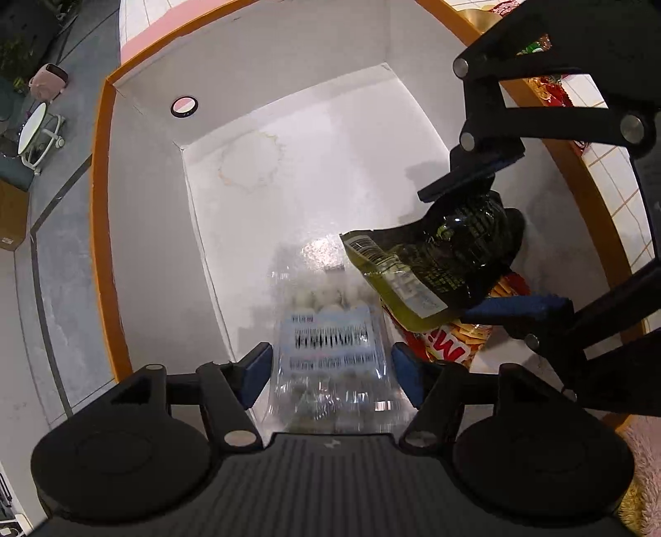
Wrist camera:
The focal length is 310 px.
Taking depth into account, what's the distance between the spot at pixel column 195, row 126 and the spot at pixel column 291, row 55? 9.9 cm
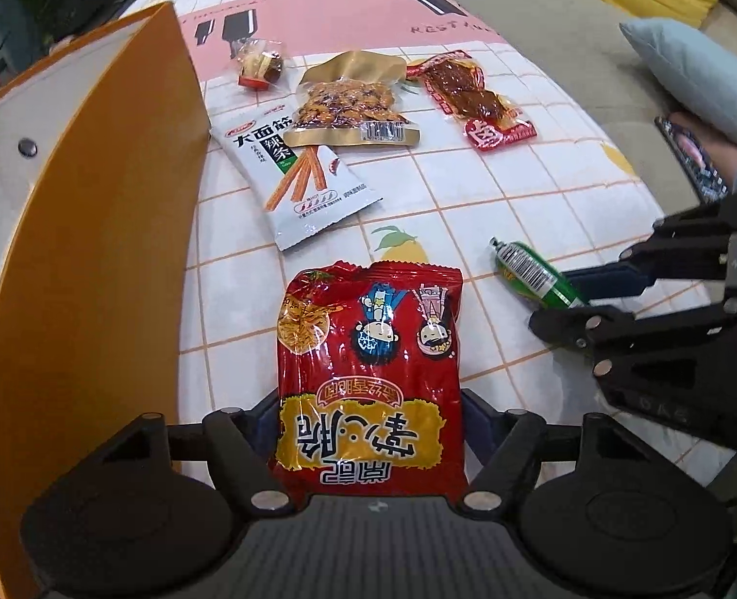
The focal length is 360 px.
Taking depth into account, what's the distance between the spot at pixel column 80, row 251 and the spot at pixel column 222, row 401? 9.5 cm
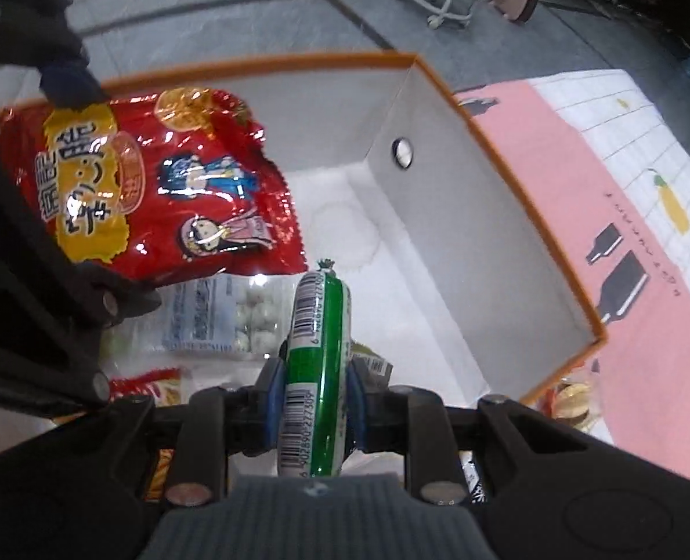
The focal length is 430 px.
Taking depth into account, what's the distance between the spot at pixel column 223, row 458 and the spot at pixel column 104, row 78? 103.2 cm
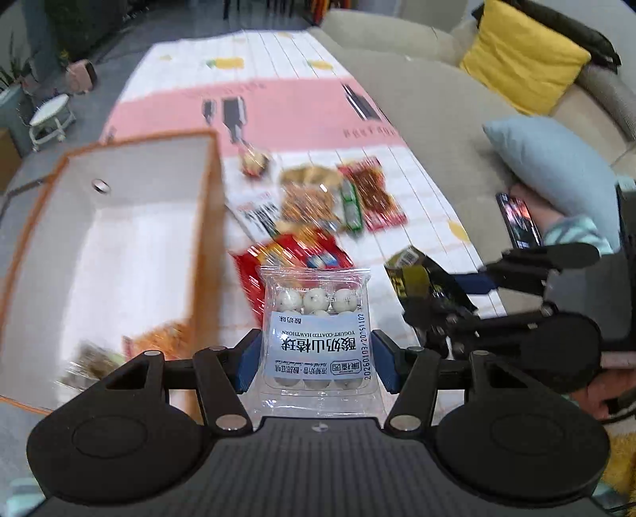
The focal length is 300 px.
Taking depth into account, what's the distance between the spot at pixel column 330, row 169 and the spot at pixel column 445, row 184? 21.6 cm
